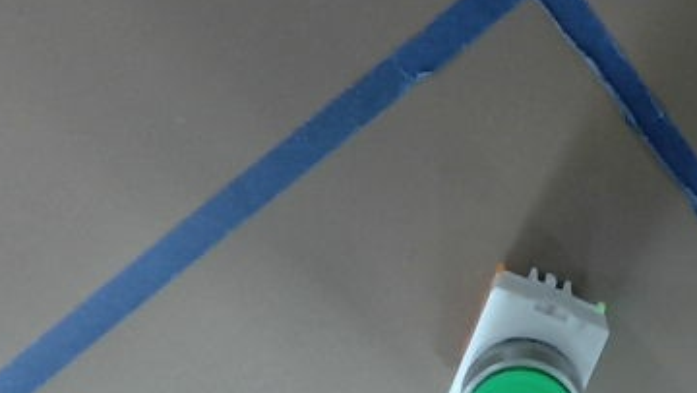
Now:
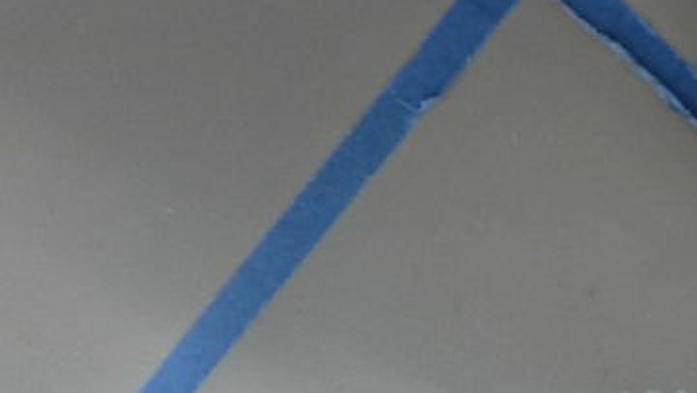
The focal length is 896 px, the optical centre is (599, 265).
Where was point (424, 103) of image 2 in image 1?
[420, 75]
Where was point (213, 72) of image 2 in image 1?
[246, 12]
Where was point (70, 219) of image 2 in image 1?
[94, 112]
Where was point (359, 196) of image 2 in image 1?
[347, 143]
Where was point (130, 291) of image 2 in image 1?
[131, 184]
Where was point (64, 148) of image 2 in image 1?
[103, 50]
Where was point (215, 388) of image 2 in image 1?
[186, 284]
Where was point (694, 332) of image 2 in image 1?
[610, 317]
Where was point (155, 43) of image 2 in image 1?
out of view
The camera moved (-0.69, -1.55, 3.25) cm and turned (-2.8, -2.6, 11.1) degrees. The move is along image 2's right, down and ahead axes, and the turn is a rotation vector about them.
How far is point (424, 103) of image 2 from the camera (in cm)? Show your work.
Same point in image 1: (420, 75)
Lens distortion: small
With the camera's turn undone = (420, 75) rotated by (2.8, 2.6, -11.1) degrees = (423, 65)
Parallax in y = 65 - 103 = -38 px
Pixels from centre = 65 - 265 = -200 px
Depth = (focal length * move down - pixels from centre * move ahead) / parallax = (896 * (-1.55) - (-200) * 3.25) / (-38) = (-1388.8 - (-650)) / (-38) = -738.8 / (-38) = 19.4 cm
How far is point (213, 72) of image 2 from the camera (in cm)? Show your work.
Same point in image 1: (246, 12)
Lens distortion: small
With the camera's turn undone = (246, 12) rotated by (2.8, 2.6, -11.1) degrees = (242, 38)
Parallax in y = 38 - 72 = -34 px
Pixels from centre = 38 - 265 = -227 px
Depth = (focal length * move down - pixels from centre * move ahead) / parallax = (896 * (-1.55) - (-227) * 3.25) / (-34) = (-1388.8 - (-737.75)) / (-34) = -651.05 / (-34) = 19.1 cm
